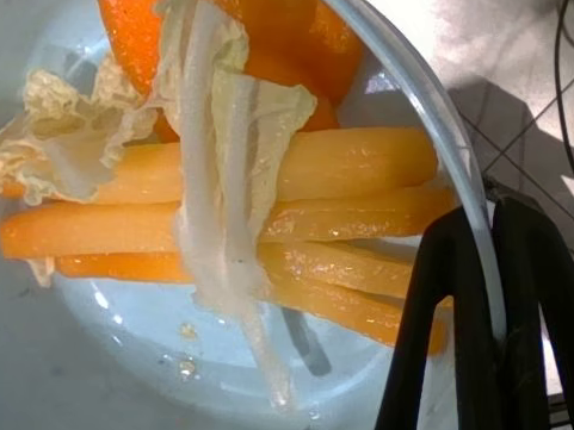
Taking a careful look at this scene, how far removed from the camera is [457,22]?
3.133 feet

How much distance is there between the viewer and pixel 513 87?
960 mm

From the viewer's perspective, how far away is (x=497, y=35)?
946mm

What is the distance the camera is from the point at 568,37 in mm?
919

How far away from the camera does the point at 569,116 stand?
950 millimetres

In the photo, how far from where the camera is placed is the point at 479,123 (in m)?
0.988
